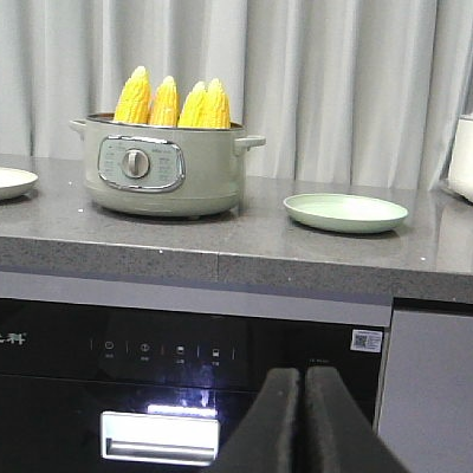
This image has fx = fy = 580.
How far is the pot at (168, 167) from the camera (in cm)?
84.1
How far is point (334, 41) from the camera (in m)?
1.258
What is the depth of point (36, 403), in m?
0.814
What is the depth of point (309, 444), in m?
0.100
